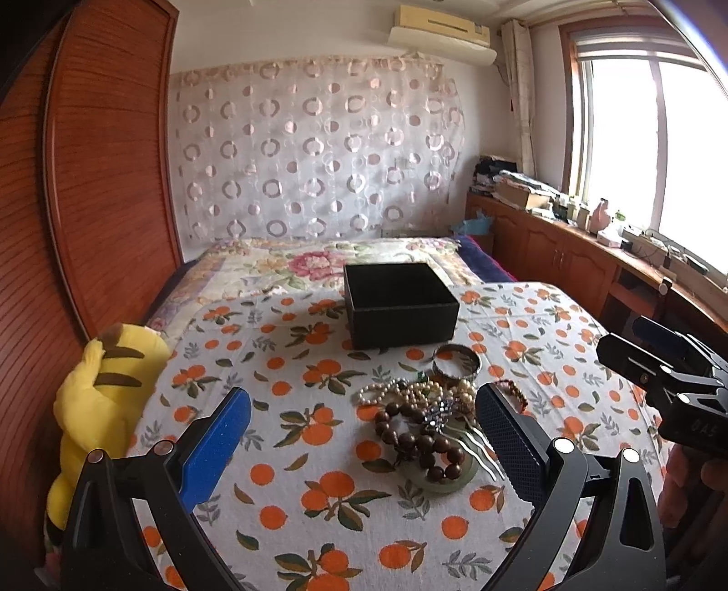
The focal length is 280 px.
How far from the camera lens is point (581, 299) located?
1.17 m

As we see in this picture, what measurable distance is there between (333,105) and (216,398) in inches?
83.38

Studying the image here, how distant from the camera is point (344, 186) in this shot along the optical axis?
6.580 ft

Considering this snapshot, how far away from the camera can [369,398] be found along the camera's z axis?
0.27 metres

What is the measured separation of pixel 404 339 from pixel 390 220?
2029 mm

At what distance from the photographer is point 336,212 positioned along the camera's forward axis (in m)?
2.10

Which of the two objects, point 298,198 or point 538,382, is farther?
point 298,198

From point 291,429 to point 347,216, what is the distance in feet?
6.82

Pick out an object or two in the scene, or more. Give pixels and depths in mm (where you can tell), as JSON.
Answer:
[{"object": "wooden wardrobe", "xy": [104, 182]}, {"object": "silver bangle", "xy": [456, 362]}, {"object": "flowered bedspread", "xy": [319, 262], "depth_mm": 1236}, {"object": "dark wooden bead bracelet", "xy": [419, 442]}, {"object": "open black box", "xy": [399, 304]}, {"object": "yellow plush toy", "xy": [104, 390]}]

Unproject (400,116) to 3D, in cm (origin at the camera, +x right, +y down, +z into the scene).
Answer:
(27.9, -147.0, 175.2)

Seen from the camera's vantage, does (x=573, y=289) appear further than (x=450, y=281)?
Yes

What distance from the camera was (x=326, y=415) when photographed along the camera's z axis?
249mm

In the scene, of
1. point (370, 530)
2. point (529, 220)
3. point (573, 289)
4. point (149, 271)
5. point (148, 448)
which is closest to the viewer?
point (370, 530)

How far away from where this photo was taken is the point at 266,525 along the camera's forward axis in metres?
0.15

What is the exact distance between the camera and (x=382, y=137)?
1.83 m

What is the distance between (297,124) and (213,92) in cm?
75.6

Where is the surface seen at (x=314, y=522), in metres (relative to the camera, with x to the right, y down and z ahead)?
(-0.036, 0.157, 0.160)

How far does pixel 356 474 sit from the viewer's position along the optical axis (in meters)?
0.20
